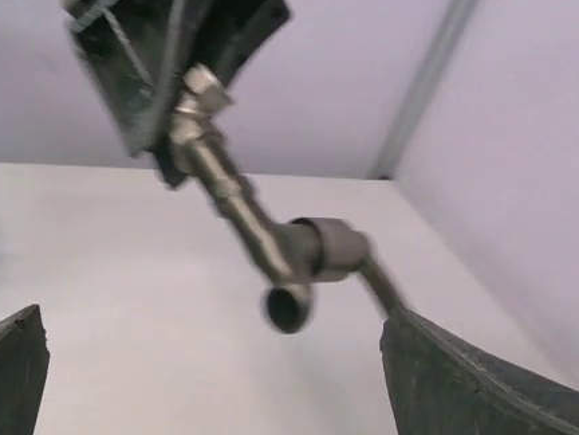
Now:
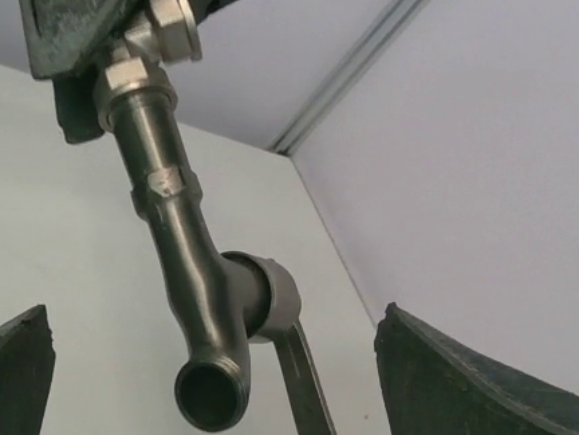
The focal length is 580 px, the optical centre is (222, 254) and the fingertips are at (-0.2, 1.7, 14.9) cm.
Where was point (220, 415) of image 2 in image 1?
[288, 323]
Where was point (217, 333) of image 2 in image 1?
[283, 267]
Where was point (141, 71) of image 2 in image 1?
[194, 126]
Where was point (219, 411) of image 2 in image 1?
[286, 321]
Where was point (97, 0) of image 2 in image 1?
[153, 96]
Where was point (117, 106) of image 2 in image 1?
[186, 153]
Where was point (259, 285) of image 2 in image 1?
[313, 235]
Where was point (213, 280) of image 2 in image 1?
[275, 236]
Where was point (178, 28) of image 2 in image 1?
[211, 90]
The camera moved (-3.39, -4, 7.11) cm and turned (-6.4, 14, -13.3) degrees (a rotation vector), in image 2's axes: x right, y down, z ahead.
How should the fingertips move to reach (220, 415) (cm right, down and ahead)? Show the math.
In image 1: (288, 323)
Lens distortion: small
With the camera's turn undone = (288, 323) rotated by (6.4, -14, 13.3) degrees = (137, 255)
Parallax in y = 255 - 415 = -160 px
Pixels from centre = 255 - 254 = 1 px
Depth = (focal length · move down - pixels from centre · move ahead) / parallax = (580 · (-4) - 1 · 7.11) / (-160) = (-2320 - 7.11) / (-160) = -2327.11 / (-160) = 14.5 cm
Right of the camera = (x - centre x) · depth / focal length = (220 - 222) · 14.5 / 580 = -0.1 cm
Down from the camera = (y - centre y) · depth / focal length = (415 - 254) · 14.5 / 580 = 4.0 cm
Offset = (right, down, depth) - fingertips = (-0.1, 4.0, 14.5) - (-0.2, 1.7, 14.9) = (0.1, 2.3, -0.4) cm
Between the fingers? maybe
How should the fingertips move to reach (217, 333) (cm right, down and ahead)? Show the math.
In image 1: (283, 267)
Lens distortion: small
With the camera's turn undone = (283, 267) rotated by (6.4, -14, 13.3) degrees = (145, 200)
Parallax in y = 200 - 333 = -133 px
Pixels from centre = 200 - 254 = -54 px
Depth = (focal length · move down - pixels from centre · move ahead) / parallax = (580 · (-4) - (-54) · 7.11) / (-133) = (-2320 - (-383.94)) / (-133) = -1936.06 / (-133) = 14.6 cm
Right of the camera = (x - centre x) · depth / focal length = (217 - 222) · 14.6 / 580 = -0.1 cm
Down from the camera = (y - centre y) · depth / focal length = (333 - 254) · 14.6 / 580 = 2.0 cm
Offset = (right, down, depth) - fingertips = (-0.1, 2.0, 14.6) - (-0.2, 1.7, 14.9) = (0.1, 0.3, -0.3) cm
Between the fingers? yes
